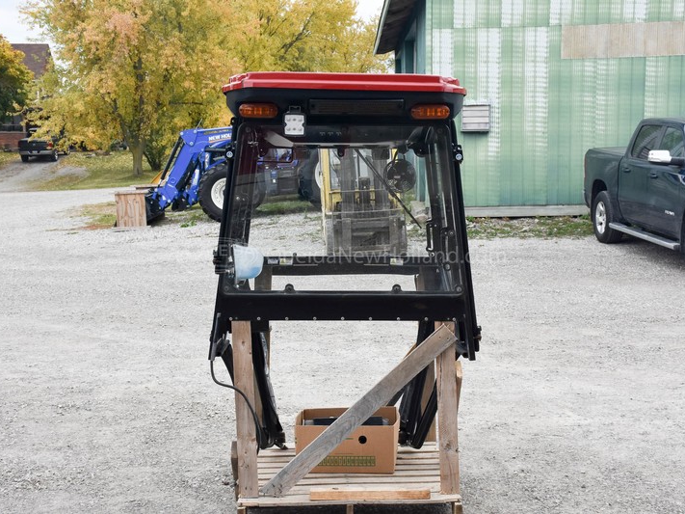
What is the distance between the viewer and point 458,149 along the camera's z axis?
13.8 ft

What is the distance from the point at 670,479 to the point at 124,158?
137 feet

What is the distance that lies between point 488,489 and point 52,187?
33.5 meters

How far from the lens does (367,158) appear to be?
439 centimetres

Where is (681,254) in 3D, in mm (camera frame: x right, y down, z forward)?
(4873, -42, 12854)

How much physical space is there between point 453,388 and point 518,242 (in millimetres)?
10301

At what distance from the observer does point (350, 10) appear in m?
43.1

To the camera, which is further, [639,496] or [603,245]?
[603,245]

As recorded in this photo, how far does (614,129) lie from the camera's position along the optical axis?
16.5 m

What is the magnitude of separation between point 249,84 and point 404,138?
32.4 inches

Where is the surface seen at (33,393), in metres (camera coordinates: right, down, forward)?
(-2.33, 1.03, 6.74)

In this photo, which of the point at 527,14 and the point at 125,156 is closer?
the point at 527,14

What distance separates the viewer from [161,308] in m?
9.83

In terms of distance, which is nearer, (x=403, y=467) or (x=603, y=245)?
(x=403, y=467)

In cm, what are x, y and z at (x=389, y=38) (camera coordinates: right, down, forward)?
(120, -557, 2278)

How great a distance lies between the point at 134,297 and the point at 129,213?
7.57 m

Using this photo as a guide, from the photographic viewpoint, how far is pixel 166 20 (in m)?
31.6

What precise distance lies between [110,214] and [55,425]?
1544cm

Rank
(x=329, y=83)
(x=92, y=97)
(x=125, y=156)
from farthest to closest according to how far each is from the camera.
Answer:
(x=125, y=156), (x=92, y=97), (x=329, y=83)

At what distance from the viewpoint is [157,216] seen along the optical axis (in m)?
18.7

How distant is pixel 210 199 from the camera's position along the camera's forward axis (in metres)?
18.1

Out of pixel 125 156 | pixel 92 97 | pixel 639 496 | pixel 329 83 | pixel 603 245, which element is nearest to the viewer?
pixel 329 83

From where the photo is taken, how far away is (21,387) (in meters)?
6.92
